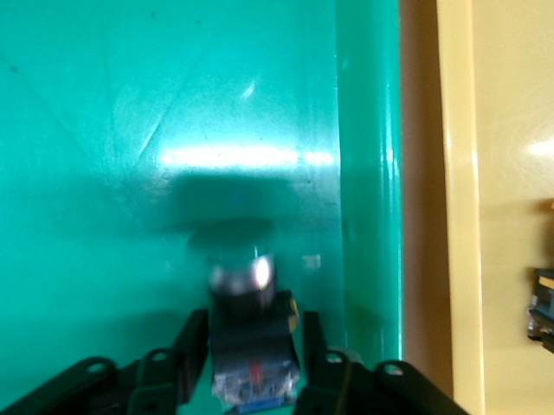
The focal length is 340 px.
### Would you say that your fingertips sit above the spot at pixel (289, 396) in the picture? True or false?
True.

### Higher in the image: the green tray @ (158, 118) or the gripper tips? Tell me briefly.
The green tray @ (158, 118) is higher in the image.

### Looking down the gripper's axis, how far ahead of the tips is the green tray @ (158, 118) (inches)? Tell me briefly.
Along the tool axis, the green tray @ (158, 118) sits beyond the tool tip by 0.2 inches.

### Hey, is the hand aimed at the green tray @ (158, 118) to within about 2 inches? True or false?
false

